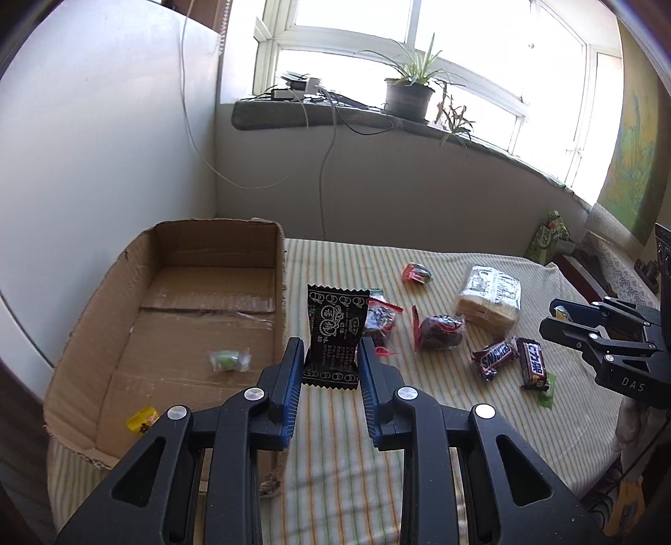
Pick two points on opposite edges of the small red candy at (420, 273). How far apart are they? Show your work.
Real span ≈ 3.9 cm
Endpoints: (402, 272), (431, 274)
Span in pixels = √((431 − 402)² + (274 − 272)²) = 29 px
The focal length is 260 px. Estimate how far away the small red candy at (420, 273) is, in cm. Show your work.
Distance from the camera = focal length × real span / span in pixels = 260 × 3.9 / 29 = 35.0 cm
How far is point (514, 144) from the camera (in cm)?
125.8
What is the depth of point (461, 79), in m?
1.02
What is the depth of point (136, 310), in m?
0.22
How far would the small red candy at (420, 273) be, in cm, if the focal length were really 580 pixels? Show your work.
Distance from the camera = focal length × real span / span in pixels = 580 × 3.9 / 29 = 78.0 cm
